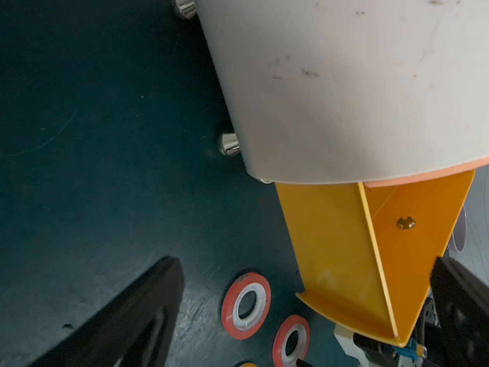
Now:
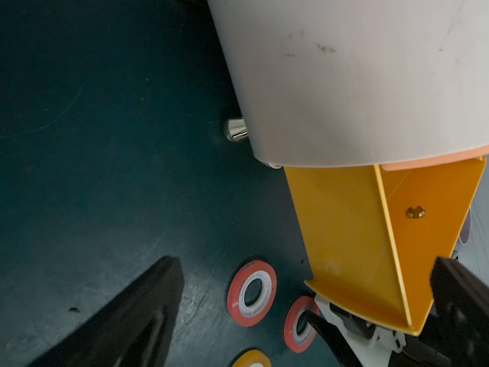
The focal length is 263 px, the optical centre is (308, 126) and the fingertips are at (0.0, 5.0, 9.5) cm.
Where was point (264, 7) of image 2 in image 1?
[252, 33]
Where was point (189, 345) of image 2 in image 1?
[182, 360]
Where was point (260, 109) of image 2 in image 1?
[251, 127]
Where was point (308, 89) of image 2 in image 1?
[294, 110]
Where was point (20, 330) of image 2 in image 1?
[14, 348]
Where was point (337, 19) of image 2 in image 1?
[319, 46]
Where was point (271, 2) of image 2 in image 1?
[259, 29]
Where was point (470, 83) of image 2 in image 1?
[444, 106]
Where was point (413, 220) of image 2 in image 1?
[403, 231]
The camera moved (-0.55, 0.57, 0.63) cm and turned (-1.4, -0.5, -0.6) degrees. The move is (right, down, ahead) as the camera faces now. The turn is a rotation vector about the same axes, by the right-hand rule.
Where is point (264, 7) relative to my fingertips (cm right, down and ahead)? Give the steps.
Match in image 1: (252, 33)
Lens distortion: small
Corrected for the turn = (252, 33) rotated by (1.4, 0.5, 0.6) degrees = (255, 25)
Disparity in y = 25 - 7 = 18 px
Pixels from centre = 25 - 126 = -101 px
Depth = (focal length * move down - pixels from centre * move ahead) / disparity = (263 * 0.57 - (-101) * 0.63) / 18 = (149.91 - (-63.63)) / 18 = 213.54 / 18 = 11.9 cm
Right of the camera ≈ -2.0 cm
Down from the camera ≈ -5.0 cm
From the fingertips = (right, down, depth) - fingertips = (-2.0, -5.0, 11.9) - (0.0, 5.0, 9.5) = (-2.0, -10.0, 2.4) cm
Would the fingertips close on that exact spot? no
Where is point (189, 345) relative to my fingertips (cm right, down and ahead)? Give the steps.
Match in image 1: (182, 360)
Lens distortion: small
Corrected for the turn = (182, 360) rotated by (1.4, 0.5, 0.6) degrees = (185, 347)
Disparity in x = 185 - 189 = -4 px, too small to triangulate
Estimated depth ≈ 21.8 cm
Right of the camera ≈ -10.0 cm
Down from the camera ≈ 17.1 cm
From the fingertips = (right, down, depth) - fingertips = (-10.0, 17.1, 21.8) - (0.0, 5.0, 9.5) = (-10.0, 12.1, 12.3) cm
Would the fingertips close on that exact spot? no
